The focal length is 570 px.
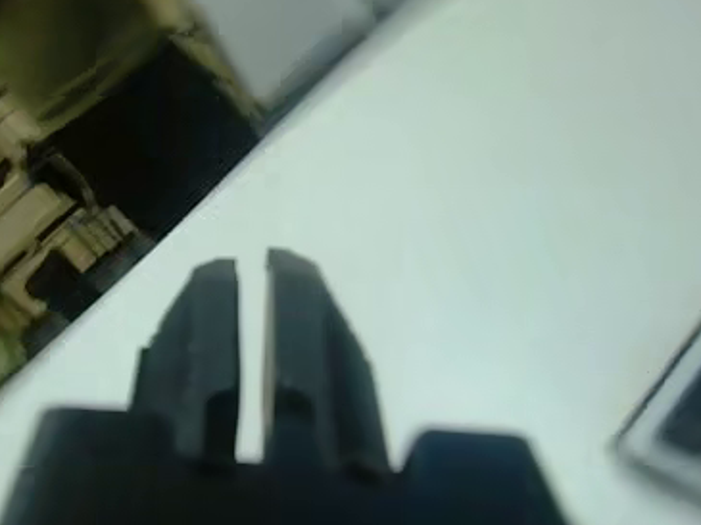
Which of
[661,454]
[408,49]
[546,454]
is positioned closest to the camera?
[661,454]

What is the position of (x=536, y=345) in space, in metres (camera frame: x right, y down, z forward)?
(0.099, 0.045, 0.323)

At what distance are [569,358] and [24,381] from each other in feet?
1.781

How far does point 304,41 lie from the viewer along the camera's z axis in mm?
2747

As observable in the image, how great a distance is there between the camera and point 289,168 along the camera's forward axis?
631 mm

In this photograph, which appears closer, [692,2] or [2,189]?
[692,2]

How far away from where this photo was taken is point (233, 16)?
2.587m

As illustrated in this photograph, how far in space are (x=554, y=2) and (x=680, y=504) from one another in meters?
0.524

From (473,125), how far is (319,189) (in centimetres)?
14.6

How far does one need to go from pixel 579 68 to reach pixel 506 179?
0.456 feet

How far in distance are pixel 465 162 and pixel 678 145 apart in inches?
5.53

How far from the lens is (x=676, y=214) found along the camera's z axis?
1.151 ft

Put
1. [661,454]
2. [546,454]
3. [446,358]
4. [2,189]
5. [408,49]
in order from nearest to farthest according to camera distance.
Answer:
[661,454] < [546,454] < [446,358] < [408,49] < [2,189]

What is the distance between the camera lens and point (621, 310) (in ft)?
1.043

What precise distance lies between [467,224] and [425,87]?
24.4 cm

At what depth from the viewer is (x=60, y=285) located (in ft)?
7.666

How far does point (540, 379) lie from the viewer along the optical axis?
0.306 metres

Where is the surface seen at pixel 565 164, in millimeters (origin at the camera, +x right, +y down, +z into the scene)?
(145, -66, 428)

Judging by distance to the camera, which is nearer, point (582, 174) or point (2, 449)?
point (582, 174)

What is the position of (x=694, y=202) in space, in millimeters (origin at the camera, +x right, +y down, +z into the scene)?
(187, -31, 353)

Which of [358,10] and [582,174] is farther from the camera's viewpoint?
[358,10]

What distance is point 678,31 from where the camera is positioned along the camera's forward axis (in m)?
0.490

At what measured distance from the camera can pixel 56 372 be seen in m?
0.551
